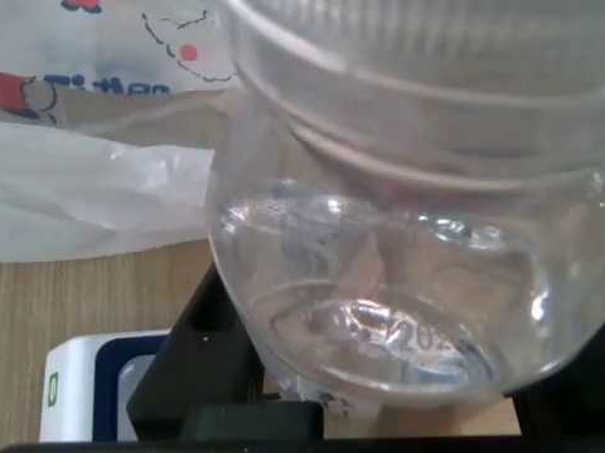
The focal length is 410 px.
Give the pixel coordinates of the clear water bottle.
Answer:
[414, 252]

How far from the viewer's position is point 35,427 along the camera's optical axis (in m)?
0.249

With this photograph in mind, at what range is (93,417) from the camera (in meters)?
0.217

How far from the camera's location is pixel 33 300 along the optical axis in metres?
0.273

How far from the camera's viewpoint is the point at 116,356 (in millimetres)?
232

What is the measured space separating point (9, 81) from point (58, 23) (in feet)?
0.177

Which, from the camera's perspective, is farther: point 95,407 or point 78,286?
point 78,286

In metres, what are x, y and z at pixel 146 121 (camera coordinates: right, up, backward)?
(-0.129, 0.088, -0.351)

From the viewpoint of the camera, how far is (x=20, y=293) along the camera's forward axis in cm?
27.1

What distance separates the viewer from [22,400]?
250 mm

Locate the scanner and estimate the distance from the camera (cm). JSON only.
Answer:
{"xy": [85, 376], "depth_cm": 22.4}

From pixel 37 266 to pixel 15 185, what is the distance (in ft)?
0.192

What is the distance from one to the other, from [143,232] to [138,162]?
0.076 m

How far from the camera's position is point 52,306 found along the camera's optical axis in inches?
10.92

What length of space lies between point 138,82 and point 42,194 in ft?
0.422

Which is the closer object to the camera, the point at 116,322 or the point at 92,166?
the point at 92,166

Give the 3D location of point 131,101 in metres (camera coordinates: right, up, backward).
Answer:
(-0.138, 0.103, -0.344)

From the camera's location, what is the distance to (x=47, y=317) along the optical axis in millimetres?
274

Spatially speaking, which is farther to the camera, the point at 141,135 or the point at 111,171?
the point at 141,135
